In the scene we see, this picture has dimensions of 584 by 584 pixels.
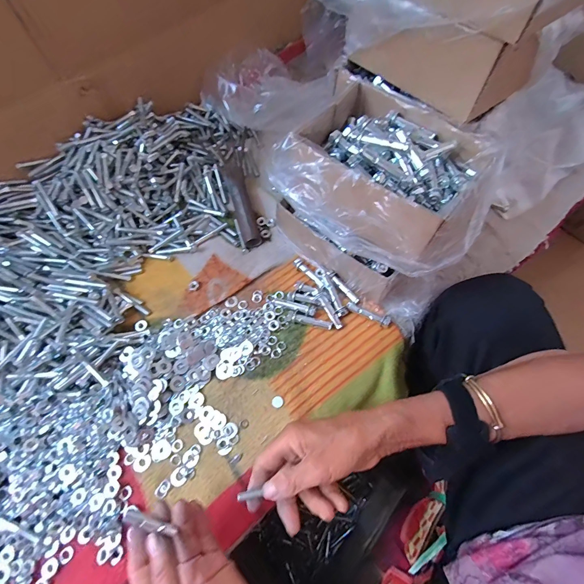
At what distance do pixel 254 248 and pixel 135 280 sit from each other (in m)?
0.169

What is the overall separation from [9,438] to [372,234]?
1.432ft

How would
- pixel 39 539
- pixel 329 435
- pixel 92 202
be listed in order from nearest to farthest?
pixel 329 435
pixel 39 539
pixel 92 202

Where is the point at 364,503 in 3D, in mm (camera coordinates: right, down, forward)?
(153, 445, 679)

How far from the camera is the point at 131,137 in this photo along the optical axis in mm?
472

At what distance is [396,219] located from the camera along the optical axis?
298 mm

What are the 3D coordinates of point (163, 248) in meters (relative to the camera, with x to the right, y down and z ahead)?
(-0.183, -0.062, 0.457)

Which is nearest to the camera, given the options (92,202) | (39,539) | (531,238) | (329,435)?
(329,435)

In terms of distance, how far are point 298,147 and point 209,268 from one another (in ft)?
0.687

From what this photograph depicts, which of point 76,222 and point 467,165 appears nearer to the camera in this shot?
point 467,165

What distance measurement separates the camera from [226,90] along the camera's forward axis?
512mm

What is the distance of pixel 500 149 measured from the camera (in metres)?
0.320

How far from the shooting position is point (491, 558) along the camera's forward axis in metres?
0.322

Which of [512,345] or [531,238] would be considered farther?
[531,238]

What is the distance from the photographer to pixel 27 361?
36.0 cm

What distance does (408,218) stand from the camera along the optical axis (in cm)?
29.1

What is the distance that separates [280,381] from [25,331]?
1.000 feet

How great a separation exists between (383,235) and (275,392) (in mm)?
213

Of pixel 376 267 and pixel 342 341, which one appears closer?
pixel 376 267

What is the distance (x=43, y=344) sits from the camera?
366 mm

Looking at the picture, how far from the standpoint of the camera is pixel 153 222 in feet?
1.509

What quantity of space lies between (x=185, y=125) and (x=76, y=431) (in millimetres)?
469

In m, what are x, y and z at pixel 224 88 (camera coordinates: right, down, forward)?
(-0.107, -0.323, 0.511)
